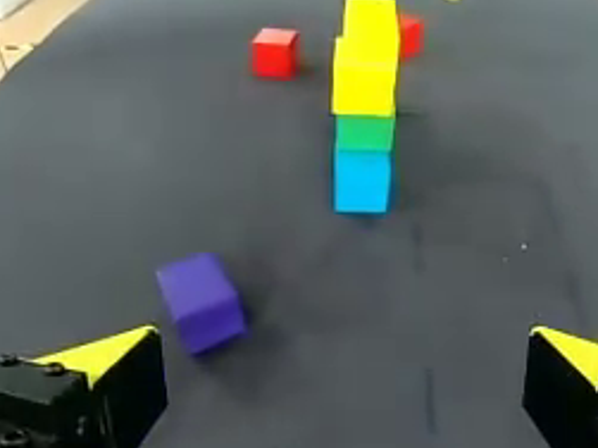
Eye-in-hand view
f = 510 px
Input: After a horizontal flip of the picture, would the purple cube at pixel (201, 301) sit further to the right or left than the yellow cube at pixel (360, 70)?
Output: right
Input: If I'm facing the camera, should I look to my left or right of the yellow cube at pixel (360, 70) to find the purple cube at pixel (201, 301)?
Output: right
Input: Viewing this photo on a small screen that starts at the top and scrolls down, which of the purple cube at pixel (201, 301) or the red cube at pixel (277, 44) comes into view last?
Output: the purple cube
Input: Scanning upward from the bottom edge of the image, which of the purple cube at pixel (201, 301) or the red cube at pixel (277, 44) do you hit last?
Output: the red cube
